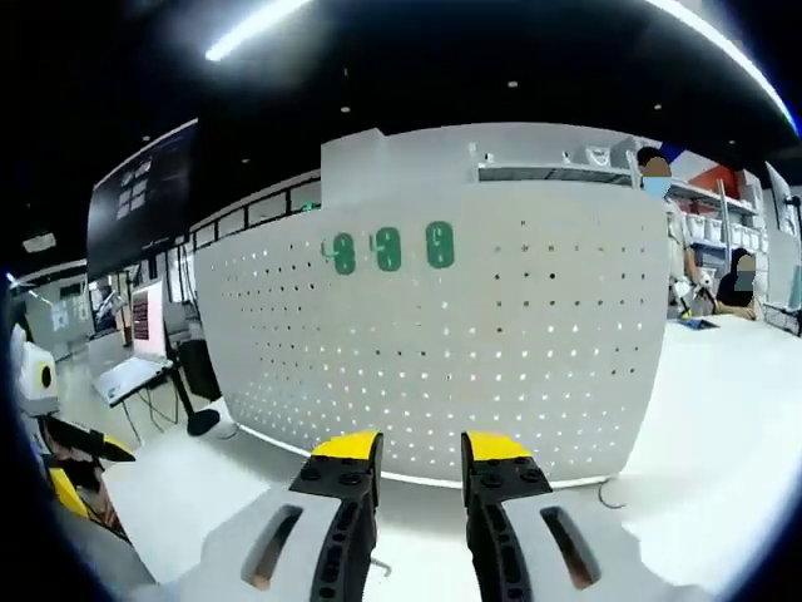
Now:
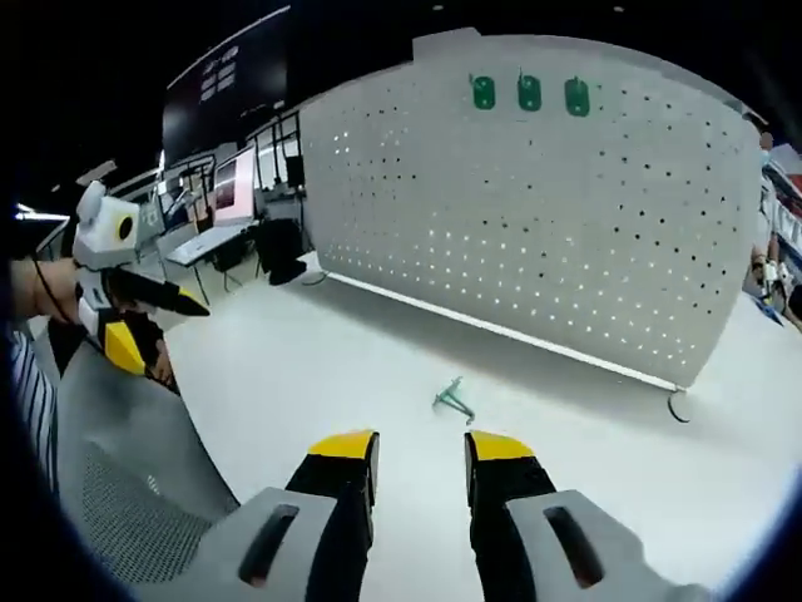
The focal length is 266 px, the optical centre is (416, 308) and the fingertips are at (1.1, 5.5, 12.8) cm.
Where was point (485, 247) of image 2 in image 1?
[387, 398]
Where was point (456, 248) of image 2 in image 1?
[358, 401]
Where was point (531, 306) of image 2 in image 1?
[448, 446]
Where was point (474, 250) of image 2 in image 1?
[376, 401]
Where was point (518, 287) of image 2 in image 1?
[430, 431]
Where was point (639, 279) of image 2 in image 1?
[558, 391]
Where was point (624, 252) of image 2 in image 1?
[537, 376]
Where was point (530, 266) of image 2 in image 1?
[437, 410]
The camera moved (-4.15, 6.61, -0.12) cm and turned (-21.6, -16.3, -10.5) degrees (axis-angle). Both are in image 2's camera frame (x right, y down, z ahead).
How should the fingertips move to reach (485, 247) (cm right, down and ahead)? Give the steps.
In image 1: (387, 398)
Lens distortion: too large to triangulate
Depth: about 31.9 cm
Right of the camera: about 8.6 cm
Down from the camera: about -7.6 cm
Offset = (right, down, depth) - fingertips = (8.6, -7.6, 31.9) - (1.1, 5.5, 12.8) = (7.5, -13.1, 19.1) cm
Is that point where the fingertips would close? no
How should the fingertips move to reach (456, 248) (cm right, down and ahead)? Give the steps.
In image 1: (358, 401)
Lens distortion: too large to triangulate
Depth: about 34.4 cm
Right of the camera: about 5.3 cm
Down from the camera: about -7.9 cm
Offset = (right, down, depth) - fingertips = (5.3, -7.9, 34.4) - (1.1, 5.5, 12.8) = (4.2, -13.4, 21.6) cm
Is that point where the fingertips would close? no
